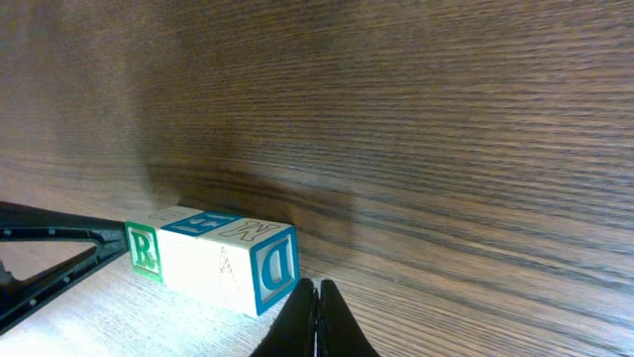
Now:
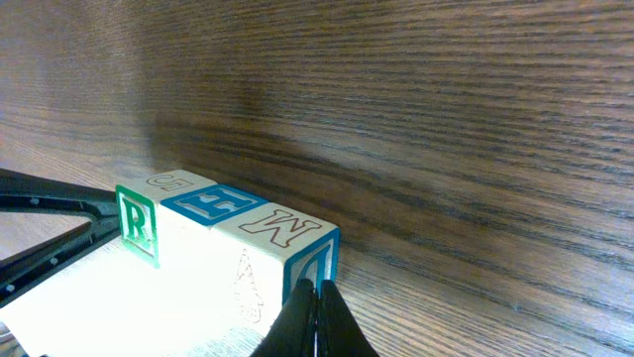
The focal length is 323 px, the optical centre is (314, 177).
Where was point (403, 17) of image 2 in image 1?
[310, 92]
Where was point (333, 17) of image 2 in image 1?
[268, 91]
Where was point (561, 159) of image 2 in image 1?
[405, 180]
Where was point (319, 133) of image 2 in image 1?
[266, 169]
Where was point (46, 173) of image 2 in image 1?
[52, 210]
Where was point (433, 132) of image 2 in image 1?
[335, 166]
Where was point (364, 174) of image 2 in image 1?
[297, 196]
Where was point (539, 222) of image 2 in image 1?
[400, 221]
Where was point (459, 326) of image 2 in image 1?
[367, 300]
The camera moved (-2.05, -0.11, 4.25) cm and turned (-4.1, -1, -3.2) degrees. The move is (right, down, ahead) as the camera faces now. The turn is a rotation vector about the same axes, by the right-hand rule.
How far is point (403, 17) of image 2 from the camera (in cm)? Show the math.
Match in image 1: (310, 92)
Lens distortion: small
Corrected for the turn = (310, 92) rotated by (4.1, 1, 3.2) degrees = (321, 67)
Disparity in x = 321 - 403 = -82 px
Pixels from centre = 321 - 314 = 7 px
Depth = (focal length * move right - pixels from centre * move ahead) / disparity = (323 * (-2.05) - 7 * 4.25) / (-82) = (-662.15 - 29.75) / (-82) = -691.9 / (-82) = 8.4 cm
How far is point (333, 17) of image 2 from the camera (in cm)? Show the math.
Match in image 1: (268, 91)
Lens distortion: small
Corrected for the turn = (268, 91) rotated by (4.1, 1, 3.2) degrees = (278, 64)
Disparity in x = 278 - 333 = -55 px
Pixels from centre = 278 - 314 = -36 px
Depth = (focal length * move right - pixels from centre * move ahead) / disparity = (323 * (-2.05) - (-36) * 4.25) / (-55) = (-662.15 - (-153)) / (-55) = -509.15 / (-55) = 9.3 cm
